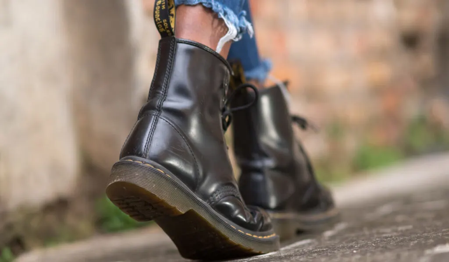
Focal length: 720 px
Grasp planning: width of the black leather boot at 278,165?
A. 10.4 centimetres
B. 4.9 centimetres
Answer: A.
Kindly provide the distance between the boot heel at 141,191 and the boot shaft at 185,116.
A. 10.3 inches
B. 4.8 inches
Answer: B.
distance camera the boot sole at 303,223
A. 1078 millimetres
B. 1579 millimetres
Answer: A.
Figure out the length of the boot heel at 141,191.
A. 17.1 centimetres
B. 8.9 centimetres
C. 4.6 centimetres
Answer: B.
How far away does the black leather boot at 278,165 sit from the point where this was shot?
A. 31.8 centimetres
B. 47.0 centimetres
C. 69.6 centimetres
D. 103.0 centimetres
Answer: D.
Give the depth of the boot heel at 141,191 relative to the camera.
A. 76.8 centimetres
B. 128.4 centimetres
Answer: A.
